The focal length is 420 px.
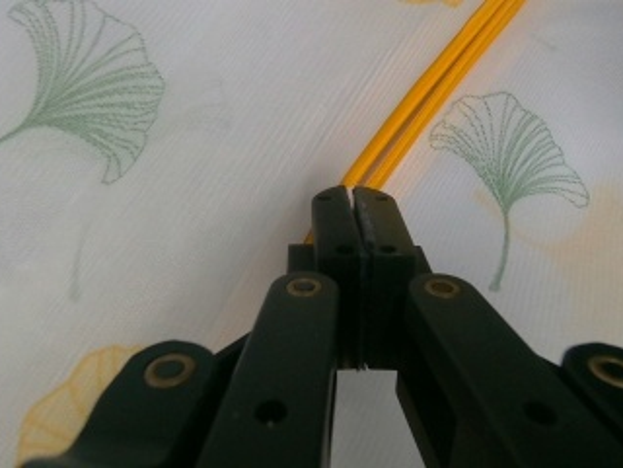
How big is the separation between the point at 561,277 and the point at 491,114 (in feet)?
0.176

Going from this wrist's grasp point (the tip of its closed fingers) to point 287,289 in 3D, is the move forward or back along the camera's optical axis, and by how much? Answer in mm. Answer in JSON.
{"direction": "back", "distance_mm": 44}

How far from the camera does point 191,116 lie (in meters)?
0.107

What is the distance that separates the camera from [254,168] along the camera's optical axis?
0.109 meters

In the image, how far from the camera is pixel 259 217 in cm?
10.7

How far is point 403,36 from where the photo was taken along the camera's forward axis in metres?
0.123

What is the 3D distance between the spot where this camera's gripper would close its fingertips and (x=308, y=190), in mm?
11

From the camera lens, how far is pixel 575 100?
0.445ft

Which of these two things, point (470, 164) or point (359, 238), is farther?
point (470, 164)

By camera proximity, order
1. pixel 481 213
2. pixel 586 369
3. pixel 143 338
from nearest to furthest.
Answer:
pixel 586 369
pixel 143 338
pixel 481 213

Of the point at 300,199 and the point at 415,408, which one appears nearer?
the point at 415,408

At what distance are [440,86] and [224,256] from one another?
0.080 m

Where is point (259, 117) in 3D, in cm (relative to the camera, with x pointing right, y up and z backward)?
(-1.3, 3.0, -11.1)

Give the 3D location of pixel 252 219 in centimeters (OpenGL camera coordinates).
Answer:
(-1.5, 0.4, -10.7)

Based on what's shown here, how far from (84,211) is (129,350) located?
34mm

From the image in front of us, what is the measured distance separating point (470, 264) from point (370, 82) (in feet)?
0.191

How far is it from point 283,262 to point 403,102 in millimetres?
58

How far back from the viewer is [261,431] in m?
0.041

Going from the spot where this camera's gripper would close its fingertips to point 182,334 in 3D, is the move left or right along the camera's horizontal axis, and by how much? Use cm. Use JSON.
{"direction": "left", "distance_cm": 3.8}

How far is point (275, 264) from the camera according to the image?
0.106 m

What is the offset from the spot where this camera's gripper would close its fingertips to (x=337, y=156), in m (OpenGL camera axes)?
(0.000, 0.016, -0.006)

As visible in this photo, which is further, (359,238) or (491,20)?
(491,20)

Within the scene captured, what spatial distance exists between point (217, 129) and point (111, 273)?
0.043 m

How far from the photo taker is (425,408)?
0.210 feet

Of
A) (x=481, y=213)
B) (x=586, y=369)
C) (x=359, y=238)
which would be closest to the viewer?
(x=586, y=369)

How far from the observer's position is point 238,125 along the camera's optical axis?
0.109 meters

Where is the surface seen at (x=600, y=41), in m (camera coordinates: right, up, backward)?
(0.099, 0.066, -0.141)
